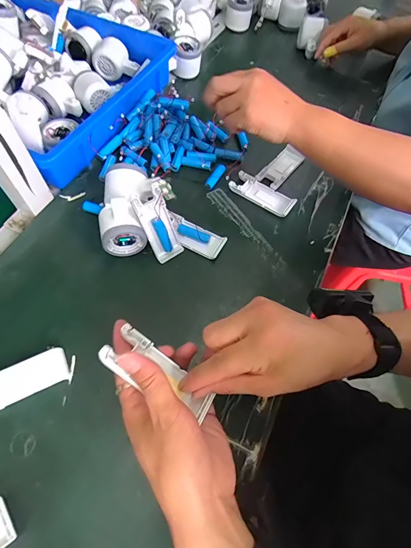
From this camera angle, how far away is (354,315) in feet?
1.02

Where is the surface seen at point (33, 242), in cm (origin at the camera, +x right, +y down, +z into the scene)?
(-24.1, -4.4, 43.3)

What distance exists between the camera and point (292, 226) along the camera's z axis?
473mm

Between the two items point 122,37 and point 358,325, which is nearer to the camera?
point 358,325

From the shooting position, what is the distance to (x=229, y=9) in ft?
2.42

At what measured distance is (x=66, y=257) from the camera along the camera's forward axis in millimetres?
426

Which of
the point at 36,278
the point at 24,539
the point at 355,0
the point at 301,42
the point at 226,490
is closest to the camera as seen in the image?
the point at 226,490

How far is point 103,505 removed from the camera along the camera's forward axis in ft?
0.98

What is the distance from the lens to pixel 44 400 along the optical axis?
1.124 ft

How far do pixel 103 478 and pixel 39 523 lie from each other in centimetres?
6.7

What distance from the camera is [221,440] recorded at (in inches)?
10.14

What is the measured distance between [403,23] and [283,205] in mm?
496

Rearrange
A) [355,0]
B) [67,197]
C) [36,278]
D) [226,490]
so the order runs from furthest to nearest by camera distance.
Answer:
[355,0], [67,197], [36,278], [226,490]

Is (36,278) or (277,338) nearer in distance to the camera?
(277,338)

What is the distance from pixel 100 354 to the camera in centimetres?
26.2

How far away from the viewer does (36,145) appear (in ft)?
1.49

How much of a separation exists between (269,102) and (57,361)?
1.283ft

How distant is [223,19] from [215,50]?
5.66 inches

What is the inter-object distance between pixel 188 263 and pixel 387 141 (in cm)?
28.5

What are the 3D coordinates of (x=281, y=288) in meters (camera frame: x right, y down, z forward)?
(0.104, 0.019, 0.422)

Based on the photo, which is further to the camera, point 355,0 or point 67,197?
point 355,0

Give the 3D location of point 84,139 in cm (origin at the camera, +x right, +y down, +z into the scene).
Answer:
(-18.2, -20.2, 46.5)

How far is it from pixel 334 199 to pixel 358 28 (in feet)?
1.30
